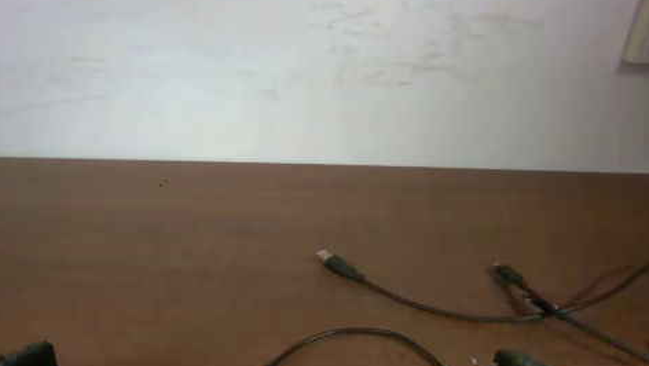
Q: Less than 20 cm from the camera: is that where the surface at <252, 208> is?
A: no
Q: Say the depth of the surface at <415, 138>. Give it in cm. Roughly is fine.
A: around 62 cm
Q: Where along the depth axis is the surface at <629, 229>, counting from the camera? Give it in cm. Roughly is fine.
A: around 49 cm
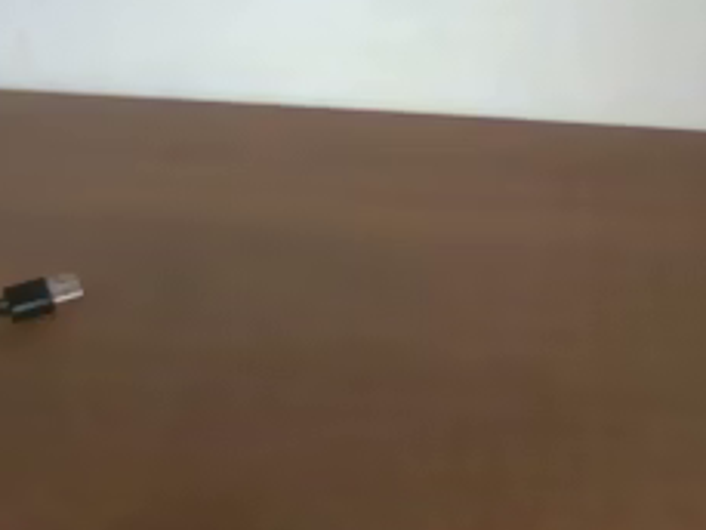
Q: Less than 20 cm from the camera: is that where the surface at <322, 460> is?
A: no
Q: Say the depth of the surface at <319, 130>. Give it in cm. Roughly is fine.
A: around 61 cm
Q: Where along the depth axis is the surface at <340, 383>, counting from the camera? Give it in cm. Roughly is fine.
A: around 40 cm
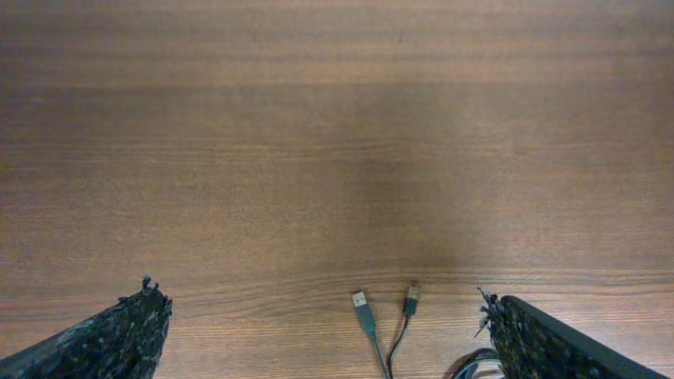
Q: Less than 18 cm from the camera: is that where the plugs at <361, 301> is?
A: no
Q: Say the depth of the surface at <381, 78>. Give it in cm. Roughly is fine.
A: around 44 cm
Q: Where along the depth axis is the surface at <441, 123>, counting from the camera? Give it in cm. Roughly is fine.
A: around 42 cm
